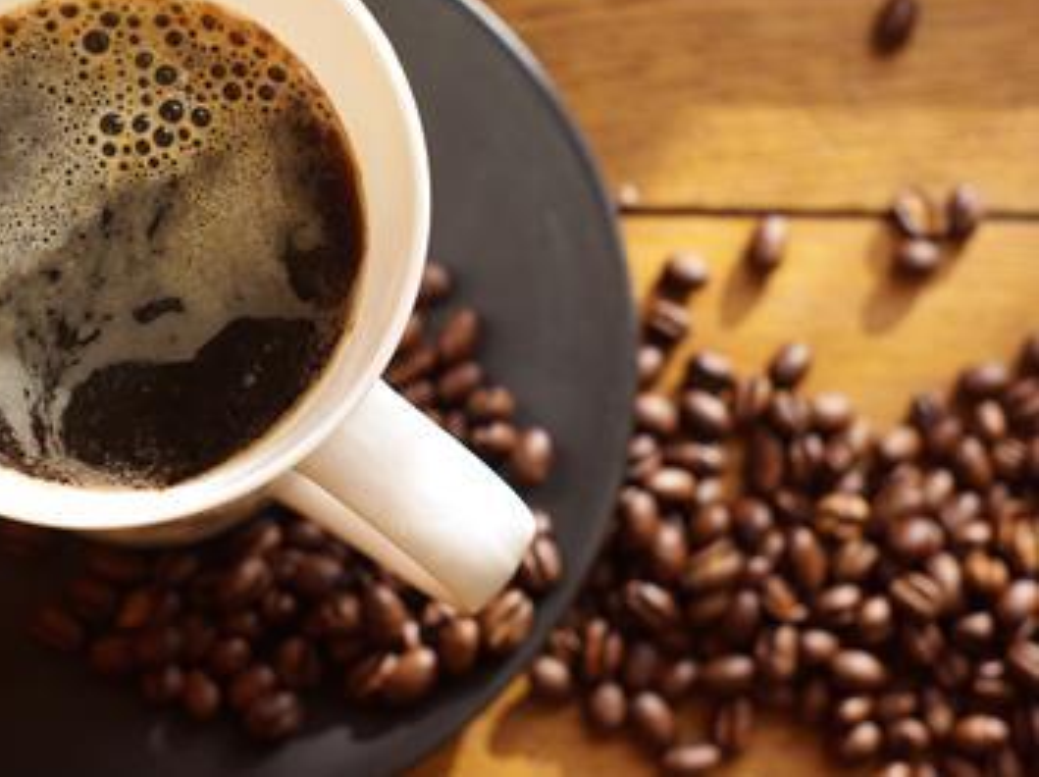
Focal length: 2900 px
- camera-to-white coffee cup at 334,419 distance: 38 centimeters.
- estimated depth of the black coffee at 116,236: 41 centimeters.
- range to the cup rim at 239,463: 39 centimeters.
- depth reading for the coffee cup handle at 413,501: 40 centimeters.
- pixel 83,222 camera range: 41 centimeters.
